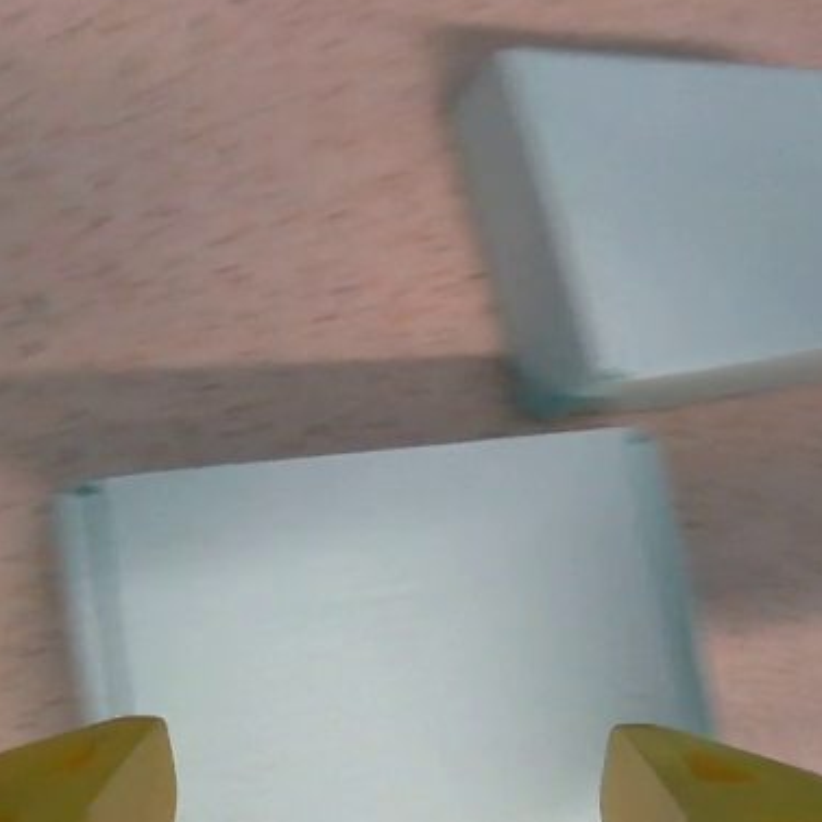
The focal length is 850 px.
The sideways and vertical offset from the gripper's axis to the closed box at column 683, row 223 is three inches right and one inch up.
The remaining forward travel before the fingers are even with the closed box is eight inches.
